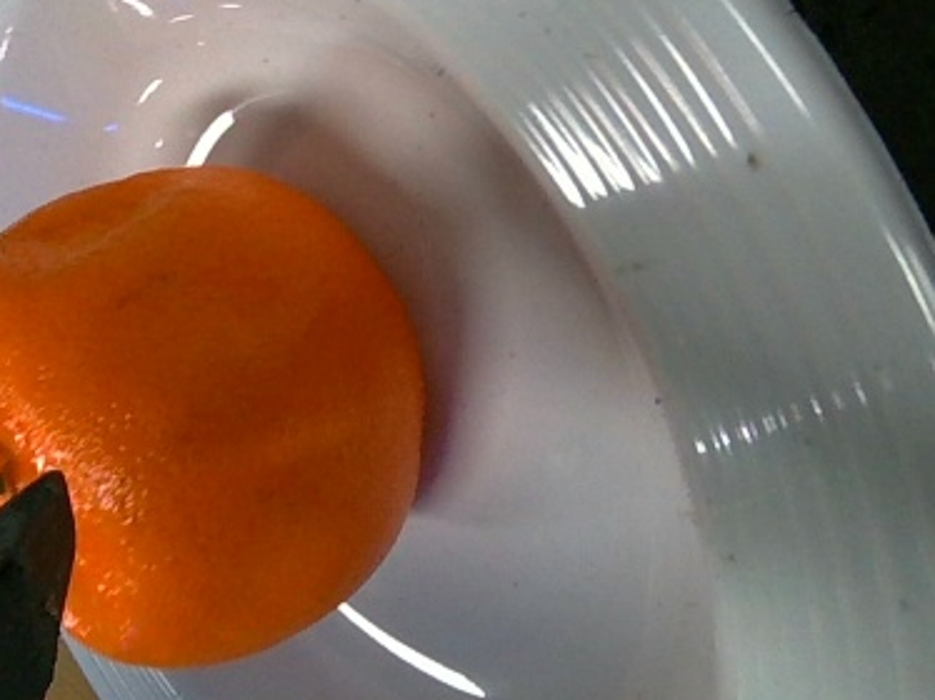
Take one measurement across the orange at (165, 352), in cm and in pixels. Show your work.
True size ~ 6.9 cm
Opposite edges: (68, 196), (326, 613)
Apparent size = sqrt((326 - 68)**2 + (613 - 196)**2) = 490 px
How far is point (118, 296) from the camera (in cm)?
12.6
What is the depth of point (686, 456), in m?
0.090
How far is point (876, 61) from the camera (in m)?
0.097
